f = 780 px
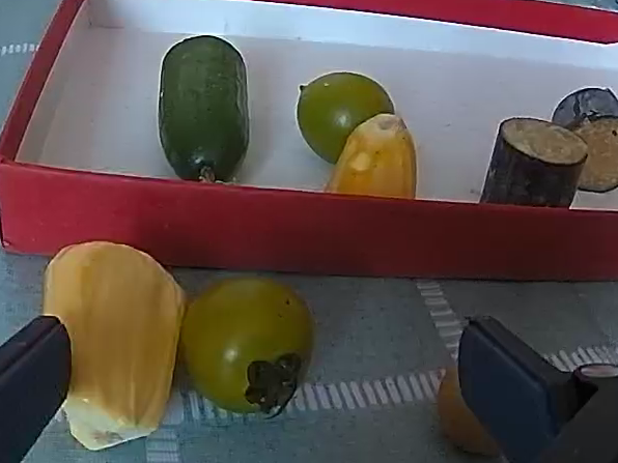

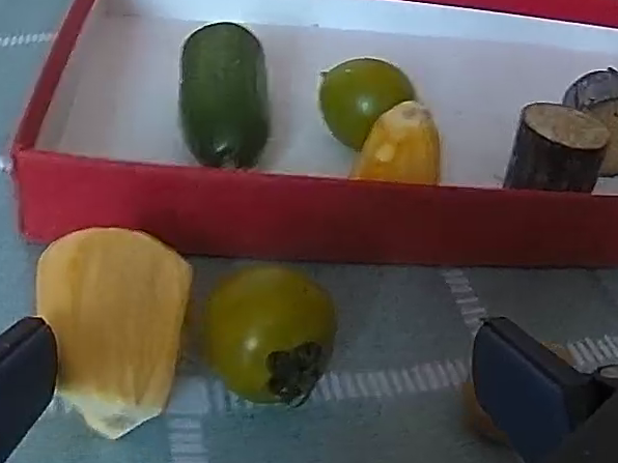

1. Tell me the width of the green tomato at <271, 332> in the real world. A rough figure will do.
3 centimetres
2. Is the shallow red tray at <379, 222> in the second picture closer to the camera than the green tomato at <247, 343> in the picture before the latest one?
no
